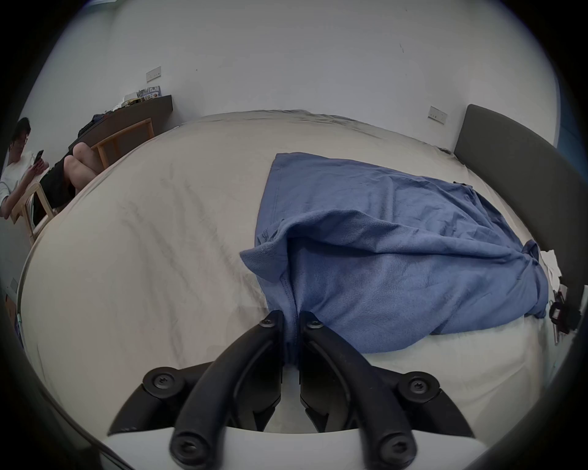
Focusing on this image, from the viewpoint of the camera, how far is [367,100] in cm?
85.2

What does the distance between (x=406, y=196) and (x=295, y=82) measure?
43.05 inches

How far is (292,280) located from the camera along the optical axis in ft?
0.430

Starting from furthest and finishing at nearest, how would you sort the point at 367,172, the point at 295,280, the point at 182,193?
the point at 367,172 → the point at 182,193 → the point at 295,280

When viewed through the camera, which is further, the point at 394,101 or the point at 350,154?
the point at 394,101

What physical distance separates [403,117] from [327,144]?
99.6 centimetres

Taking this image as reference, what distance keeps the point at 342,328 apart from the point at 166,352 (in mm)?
133

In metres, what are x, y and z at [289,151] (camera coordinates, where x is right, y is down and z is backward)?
(-0.011, -0.185, -0.355)

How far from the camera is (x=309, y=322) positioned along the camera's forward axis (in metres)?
0.088

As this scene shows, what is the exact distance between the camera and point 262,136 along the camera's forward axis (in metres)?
0.456

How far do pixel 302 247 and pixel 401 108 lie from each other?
1.331 metres

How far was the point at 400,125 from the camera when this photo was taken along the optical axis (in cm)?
92.1

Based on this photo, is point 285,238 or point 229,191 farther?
point 229,191

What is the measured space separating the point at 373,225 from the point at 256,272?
112 millimetres

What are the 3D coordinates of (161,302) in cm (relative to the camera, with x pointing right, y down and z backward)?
(-11.2, 5.6, -11.2)

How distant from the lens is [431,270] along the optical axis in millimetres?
137

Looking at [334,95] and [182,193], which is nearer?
[182,193]

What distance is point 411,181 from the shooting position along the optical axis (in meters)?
0.281

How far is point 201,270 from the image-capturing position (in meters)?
0.139

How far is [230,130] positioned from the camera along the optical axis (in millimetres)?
518

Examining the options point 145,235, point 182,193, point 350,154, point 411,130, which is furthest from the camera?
point 411,130

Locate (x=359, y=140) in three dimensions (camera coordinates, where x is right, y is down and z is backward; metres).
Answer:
(0.218, -0.320, -0.505)

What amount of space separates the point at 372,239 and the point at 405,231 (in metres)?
0.046
